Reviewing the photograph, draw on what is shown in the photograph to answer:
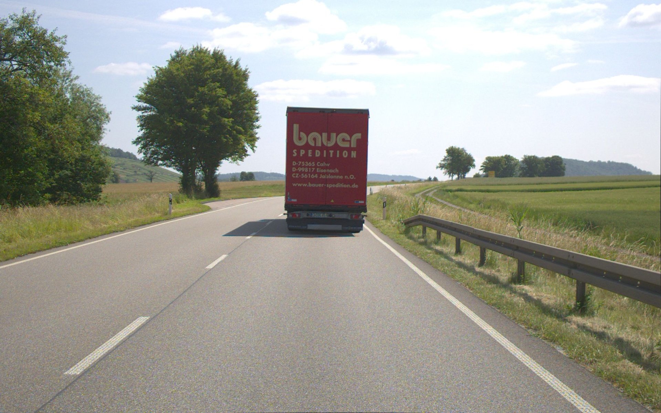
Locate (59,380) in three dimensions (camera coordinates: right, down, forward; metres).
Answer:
(-2.10, 1.38, 9.21)

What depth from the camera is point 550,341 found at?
11924 millimetres

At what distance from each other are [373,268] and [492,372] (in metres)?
12.0

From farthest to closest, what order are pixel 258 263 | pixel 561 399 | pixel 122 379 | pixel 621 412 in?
pixel 258 263 → pixel 122 379 → pixel 561 399 → pixel 621 412

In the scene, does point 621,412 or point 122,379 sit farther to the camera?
point 122,379

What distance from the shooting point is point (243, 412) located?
790 centimetres

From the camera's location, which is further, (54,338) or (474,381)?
(54,338)

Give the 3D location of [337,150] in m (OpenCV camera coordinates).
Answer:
(0.28, -1.55, 35.76)

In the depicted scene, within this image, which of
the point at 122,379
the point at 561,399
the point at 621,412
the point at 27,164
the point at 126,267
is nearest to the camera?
the point at 621,412

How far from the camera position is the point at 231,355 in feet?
34.7

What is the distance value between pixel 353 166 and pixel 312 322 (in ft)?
75.1

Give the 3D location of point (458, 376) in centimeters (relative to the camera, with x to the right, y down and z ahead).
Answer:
(105, 140, 957)

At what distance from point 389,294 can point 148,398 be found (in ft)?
28.5

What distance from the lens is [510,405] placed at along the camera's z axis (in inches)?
327

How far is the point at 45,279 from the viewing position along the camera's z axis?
1878 centimetres

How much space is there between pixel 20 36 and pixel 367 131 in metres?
18.1

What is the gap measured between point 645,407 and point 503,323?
199 inches

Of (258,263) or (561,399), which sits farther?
(258,263)

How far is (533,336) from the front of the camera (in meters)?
12.2

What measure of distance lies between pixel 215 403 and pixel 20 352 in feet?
10.6

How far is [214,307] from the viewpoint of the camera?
1460 centimetres

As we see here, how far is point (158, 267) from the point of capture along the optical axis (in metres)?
21.2

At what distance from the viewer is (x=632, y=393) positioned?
8854 millimetres
